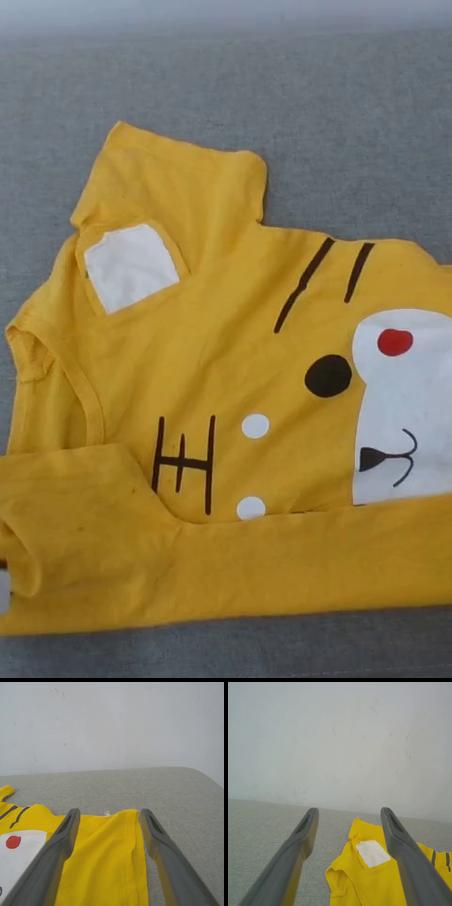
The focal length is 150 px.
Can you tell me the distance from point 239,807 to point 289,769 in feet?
0.684

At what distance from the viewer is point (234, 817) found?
38.2 centimetres

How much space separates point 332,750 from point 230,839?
38.7 centimetres

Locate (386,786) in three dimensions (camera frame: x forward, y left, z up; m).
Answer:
(0.615, -0.188, 0.031)

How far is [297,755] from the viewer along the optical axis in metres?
0.552

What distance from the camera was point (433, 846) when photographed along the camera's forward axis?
1.129 feet

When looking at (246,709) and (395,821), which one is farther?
(246,709)

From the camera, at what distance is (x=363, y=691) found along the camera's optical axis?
476 millimetres

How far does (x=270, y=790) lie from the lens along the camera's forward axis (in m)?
0.603

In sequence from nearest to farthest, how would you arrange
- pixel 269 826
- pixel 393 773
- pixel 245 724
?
1. pixel 269 826
2. pixel 245 724
3. pixel 393 773

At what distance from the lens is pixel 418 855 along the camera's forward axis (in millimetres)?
64

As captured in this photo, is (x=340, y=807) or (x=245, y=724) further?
(x=340, y=807)

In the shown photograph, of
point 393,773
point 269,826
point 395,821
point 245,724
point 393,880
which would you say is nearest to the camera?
point 395,821

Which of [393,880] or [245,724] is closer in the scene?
[393,880]

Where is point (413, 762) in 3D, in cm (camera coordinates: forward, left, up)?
(57.8, -28.6, 12.3)

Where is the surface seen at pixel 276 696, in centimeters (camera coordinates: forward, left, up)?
(47.6, 19.5, 30.1)

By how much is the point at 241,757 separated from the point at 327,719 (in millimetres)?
322

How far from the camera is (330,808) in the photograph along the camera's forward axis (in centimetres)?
64.4

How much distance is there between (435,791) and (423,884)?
2.296ft

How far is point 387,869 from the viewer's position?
0.855ft

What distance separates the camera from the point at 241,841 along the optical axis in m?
0.305

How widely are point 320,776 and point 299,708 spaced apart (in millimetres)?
236

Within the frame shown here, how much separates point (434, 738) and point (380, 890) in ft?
1.827
